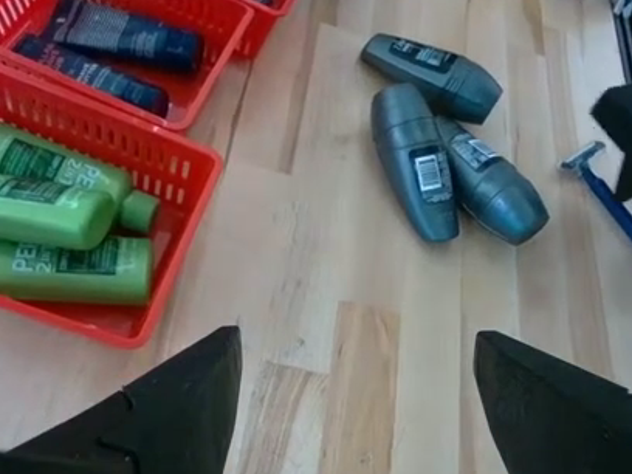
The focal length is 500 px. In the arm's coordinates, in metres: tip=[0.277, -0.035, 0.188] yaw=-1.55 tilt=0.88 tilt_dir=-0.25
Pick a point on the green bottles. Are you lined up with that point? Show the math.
Green bottles: at (24, 225)
Spot straight below the gripper: (227, 457)
Gap right in the image ≈ -0.112 m
Gap up in the image ≈ 0.093 m
Image right, in the arm's axes = (cos(yaw), sin(yaw)) = (cos(-1.55), sin(-1.55)) = (0.021, -1.000)
Image up, in the arm's axes = (-sin(yaw), cos(yaw)) = (1.000, 0.021)
Move = gap right × image right + gap up × image up = -0.112 × (0.021, -1.000) + 0.093 × (1.000, 0.021) = (0.091, 0.114) m
New position = tip + move = (0.277, -0.035) + (0.091, 0.114) = (0.368, 0.079) m
Distance to move = √(0.091² + 0.114²) = 0.146 m
Lined up (within 0.02 m)? 0.146 ≥ 0.02, so no
